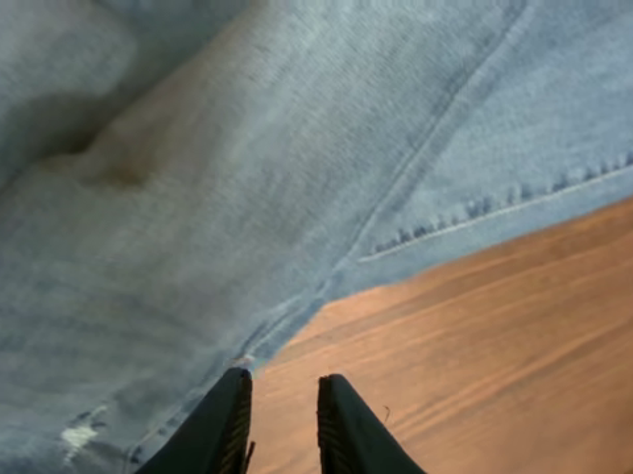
Question: the camera and the spot at x=456, y=241 more than 0.1m apart?
Answer: Yes

Question: Kindly provide the distance between the spot at x=277, y=448 and the spot at x=417, y=252. A rough figure will do.
Answer: 0.17m

Question: depth check: the spot at x=119, y=88 vs the spot at x=277, y=448, which is farther
Answer: The spot at x=277, y=448

Question: Relative to the camera, is the spot at x=145, y=136 farther off than the spot at x=417, y=252?
Answer: No

Question: Depth comparison between the spot at x=235, y=53 and the spot at x=447, y=41: which is farther?
Answer: The spot at x=447, y=41

